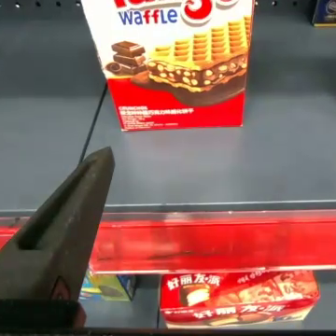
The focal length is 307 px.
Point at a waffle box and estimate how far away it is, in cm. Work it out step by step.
Position in the image: (177, 61)
Opposite edges: (101, 65), (247, 65)
Size in the image = 247 - 101 = 146 px
Actual size ≈ 9.8 cm
Depth = focal length * actual size / size in the image = 307 * 9.8 / 146 = 20.6 cm
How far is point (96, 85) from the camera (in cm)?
28.9
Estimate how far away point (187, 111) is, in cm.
23.5
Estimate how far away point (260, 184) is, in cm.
21.4
